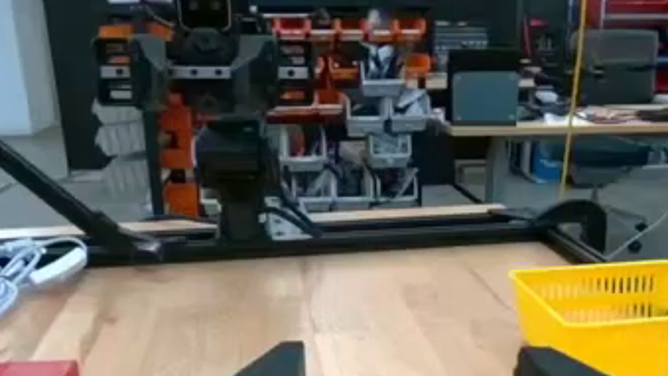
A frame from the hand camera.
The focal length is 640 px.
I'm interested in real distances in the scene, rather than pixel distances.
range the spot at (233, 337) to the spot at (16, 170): 32.9 cm.
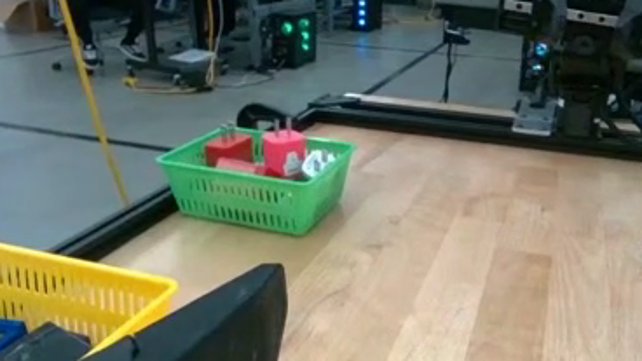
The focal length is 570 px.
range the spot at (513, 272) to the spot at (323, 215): 19.0 cm.
